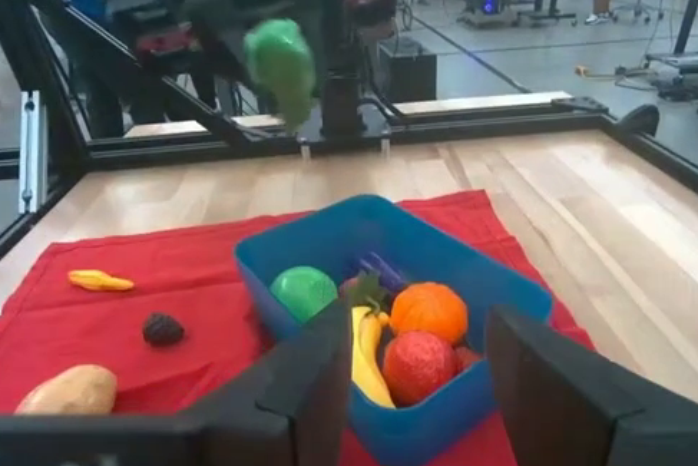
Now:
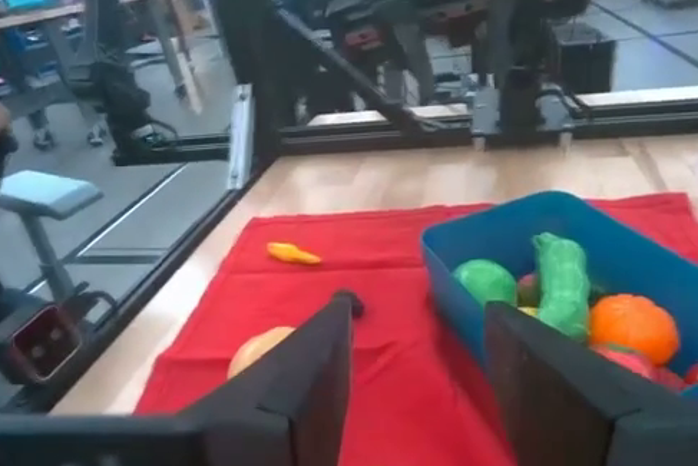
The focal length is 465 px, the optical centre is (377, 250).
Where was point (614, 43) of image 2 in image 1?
[435, 57]
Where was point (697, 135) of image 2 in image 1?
[494, 139]
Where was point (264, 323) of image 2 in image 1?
[62, 363]
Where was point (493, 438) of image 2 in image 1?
hidden
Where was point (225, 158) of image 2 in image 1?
[17, 177]
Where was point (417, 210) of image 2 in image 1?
[241, 222]
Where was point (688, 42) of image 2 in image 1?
[496, 58]
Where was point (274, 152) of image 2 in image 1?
[78, 168]
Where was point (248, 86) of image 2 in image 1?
[36, 93]
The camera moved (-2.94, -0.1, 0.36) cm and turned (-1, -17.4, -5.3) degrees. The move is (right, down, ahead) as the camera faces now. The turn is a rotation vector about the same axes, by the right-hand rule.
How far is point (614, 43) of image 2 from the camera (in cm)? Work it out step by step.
Match in image 1: (435, 57)
Lens distortion: small
Without the rotation = (435, 57) rotated by (1, 17.4, 5.3) degrees = (611, 42)
Shift in x = 611 - 614 = -3 px, too small to triangulate
Depth by eye: about 217.2 cm
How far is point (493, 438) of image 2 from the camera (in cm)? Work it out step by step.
Match in image 1: hidden, so can't triangulate
Depth by eye: about 26.3 cm
